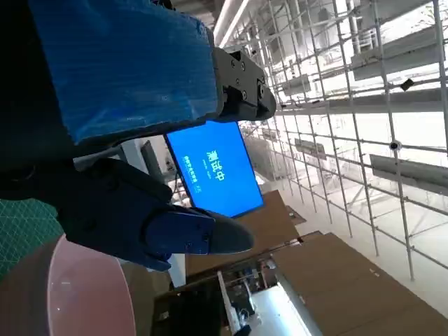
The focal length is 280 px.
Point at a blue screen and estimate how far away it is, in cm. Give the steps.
Pixel: (213, 168)
Opposite edges: (183, 181), (248, 158)
Span in the image = sqrt((248 - 183)^2 + (181 - 158)^2) = 69 px
Actual span: about 33.3 cm
Distance = focal length * actual span / span in the image = 280 * 33.3 / 69 = 135.1 cm
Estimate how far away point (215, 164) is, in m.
1.299
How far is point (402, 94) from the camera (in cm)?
249.5
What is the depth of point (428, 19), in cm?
228.2
